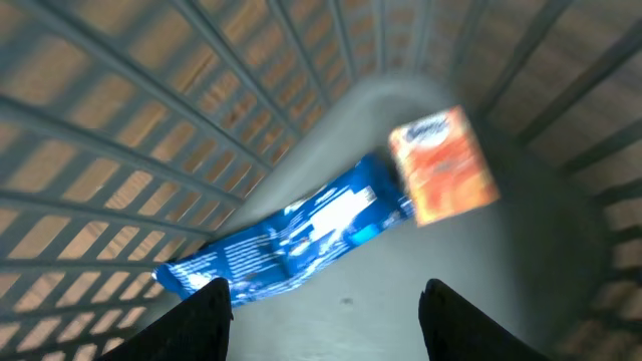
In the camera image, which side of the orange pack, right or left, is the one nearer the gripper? Left
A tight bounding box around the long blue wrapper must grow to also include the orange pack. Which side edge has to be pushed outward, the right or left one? Right
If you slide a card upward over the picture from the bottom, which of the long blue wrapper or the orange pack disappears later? The orange pack
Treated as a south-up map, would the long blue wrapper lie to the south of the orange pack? No
